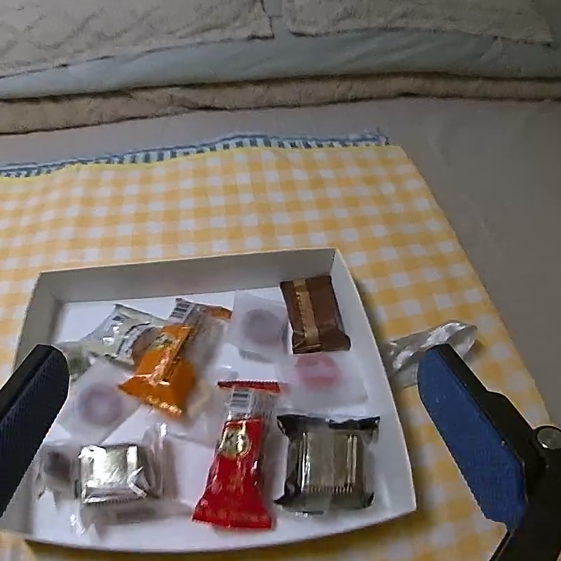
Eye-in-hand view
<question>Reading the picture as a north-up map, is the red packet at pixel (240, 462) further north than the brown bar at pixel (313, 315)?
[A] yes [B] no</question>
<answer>[B]</answer>
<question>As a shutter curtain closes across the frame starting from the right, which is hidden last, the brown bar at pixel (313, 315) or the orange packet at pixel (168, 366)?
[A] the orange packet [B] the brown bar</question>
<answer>[A]</answer>
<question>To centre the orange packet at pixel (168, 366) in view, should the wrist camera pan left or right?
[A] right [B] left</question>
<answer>[B]</answer>
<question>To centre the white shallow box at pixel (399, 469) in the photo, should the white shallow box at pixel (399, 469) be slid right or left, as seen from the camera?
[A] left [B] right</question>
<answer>[A]</answer>
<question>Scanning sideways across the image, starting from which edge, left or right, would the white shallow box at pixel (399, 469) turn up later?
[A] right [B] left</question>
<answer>[B]</answer>
